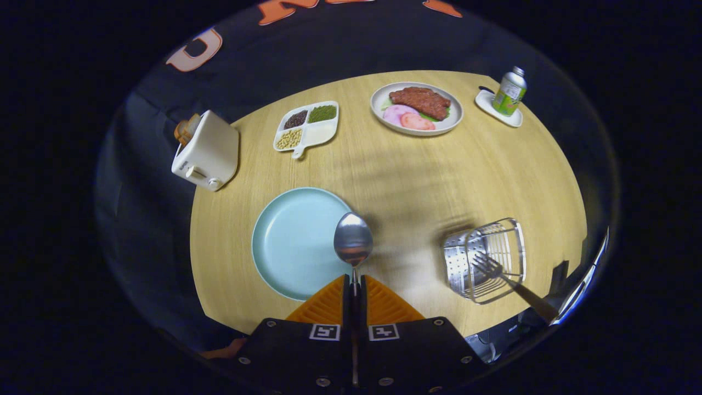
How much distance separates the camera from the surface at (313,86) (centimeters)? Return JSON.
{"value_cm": 52.3}
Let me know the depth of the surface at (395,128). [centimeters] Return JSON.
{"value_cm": 31.0}
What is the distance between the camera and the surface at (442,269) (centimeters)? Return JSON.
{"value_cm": 23.3}
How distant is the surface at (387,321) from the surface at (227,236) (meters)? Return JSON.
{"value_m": 0.427}
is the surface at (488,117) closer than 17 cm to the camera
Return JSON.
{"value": false}
